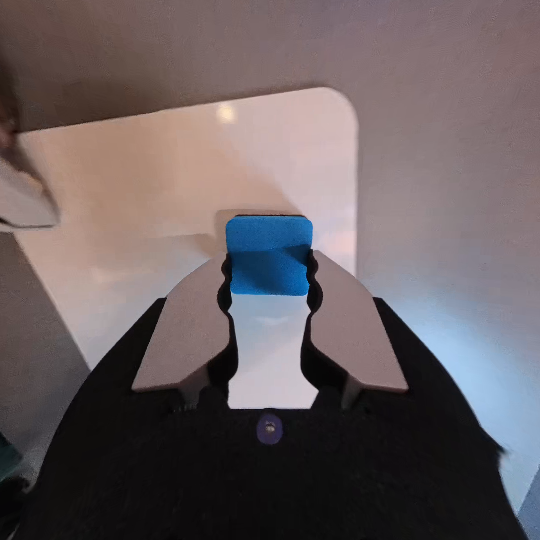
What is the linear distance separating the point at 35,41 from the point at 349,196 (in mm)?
187

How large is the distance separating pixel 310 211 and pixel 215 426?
4.98 inches

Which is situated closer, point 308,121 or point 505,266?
point 308,121

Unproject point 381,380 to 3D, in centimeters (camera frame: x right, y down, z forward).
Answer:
(3.1, 3.1, 6.3)

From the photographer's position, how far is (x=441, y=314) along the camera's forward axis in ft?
0.567

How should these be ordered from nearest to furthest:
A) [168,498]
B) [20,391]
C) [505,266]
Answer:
[168,498] < [505,266] < [20,391]

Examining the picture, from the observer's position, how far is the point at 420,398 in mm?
59

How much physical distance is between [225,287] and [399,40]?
0.150 metres

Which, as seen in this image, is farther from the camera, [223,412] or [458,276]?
[458,276]

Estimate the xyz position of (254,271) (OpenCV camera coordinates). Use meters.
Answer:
(-0.009, 0.001, 0.139)

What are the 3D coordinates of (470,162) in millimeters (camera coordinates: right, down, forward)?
(118, -63, 133)

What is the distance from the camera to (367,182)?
139mm

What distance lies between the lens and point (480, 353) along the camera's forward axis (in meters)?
0.186

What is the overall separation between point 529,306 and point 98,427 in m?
0.261

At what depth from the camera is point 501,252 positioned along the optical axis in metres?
0.154

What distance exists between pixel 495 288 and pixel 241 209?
190 millimetres

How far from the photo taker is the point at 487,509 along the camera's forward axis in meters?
0.042

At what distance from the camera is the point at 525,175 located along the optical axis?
13.5 centimetres

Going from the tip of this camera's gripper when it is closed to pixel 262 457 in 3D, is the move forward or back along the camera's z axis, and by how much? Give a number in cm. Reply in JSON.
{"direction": "back", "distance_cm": 9.9}

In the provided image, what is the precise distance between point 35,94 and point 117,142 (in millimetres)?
46

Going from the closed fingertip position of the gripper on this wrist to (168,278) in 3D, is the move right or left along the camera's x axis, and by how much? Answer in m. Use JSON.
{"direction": "left", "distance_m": 0.074}

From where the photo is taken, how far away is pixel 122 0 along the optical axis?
11.0 cm

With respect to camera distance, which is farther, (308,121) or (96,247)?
(96,247)

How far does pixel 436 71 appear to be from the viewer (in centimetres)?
11.8

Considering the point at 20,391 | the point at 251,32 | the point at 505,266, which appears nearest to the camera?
the point at 251,32

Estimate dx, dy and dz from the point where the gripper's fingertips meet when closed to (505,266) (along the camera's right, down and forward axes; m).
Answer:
(0.164, 0.006, 0.013)

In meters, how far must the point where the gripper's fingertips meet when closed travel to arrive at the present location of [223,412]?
0.101
